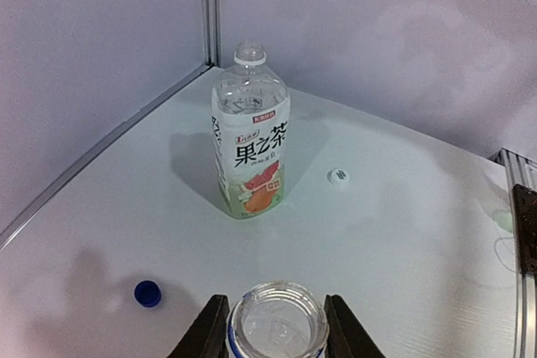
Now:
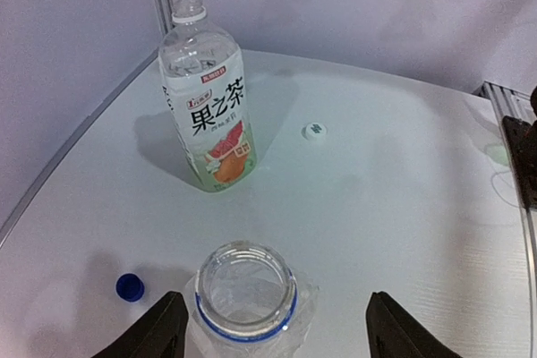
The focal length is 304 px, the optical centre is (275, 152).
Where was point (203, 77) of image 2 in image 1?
[255, 118]
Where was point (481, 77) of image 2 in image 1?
[498, 143]
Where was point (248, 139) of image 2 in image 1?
[280, 176]
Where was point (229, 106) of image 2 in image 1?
[271, 146]
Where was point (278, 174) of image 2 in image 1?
[301, 211]
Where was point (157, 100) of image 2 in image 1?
[194, 120]
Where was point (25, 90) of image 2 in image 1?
[70, 87]
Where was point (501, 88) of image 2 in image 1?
[517, 155]
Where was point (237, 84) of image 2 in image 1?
[282, 127]
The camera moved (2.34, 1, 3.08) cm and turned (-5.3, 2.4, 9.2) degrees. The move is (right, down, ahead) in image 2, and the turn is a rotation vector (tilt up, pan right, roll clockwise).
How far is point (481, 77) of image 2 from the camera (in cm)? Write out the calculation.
In image 1: (498, 143)
Lens distortion: too large to triangulate
Estimated depth ≈ 53.1 cm
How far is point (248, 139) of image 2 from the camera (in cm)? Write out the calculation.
In image 1: (280, 176)
Lens distortion: small
Without the rotation = (280, 176) rotated by (5.3, -2.4, -9.2) degrees = (269, 148)
Parallax in x = 269 − 248 = 21 px
Pixels from centre = 269 − 275 = -6 px
Depth = (focal length × move right − pixels from centre × move ahead) / parallax = (304 × 2.34 − (-6) × 3.08) / 21 = (711.36 − (-18.48)) / 21 = 729.84 / 21 = 34.8 cm
